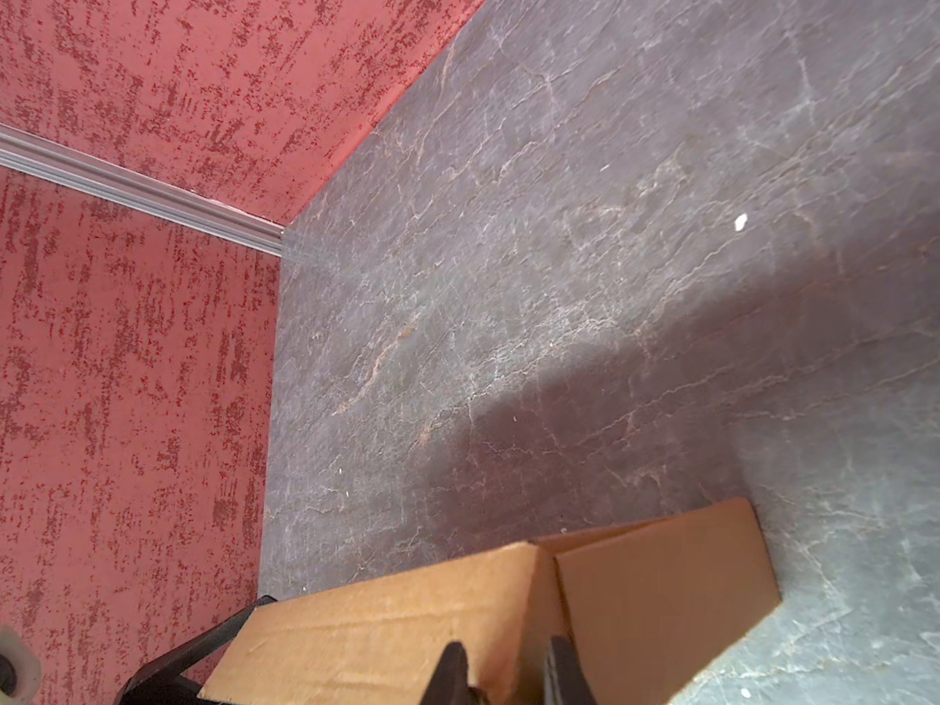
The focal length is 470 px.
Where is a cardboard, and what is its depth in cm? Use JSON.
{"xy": [654, 591], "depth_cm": 13.0}
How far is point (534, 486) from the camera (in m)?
0.303
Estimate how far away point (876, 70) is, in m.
0.193
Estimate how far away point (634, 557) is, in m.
0.128
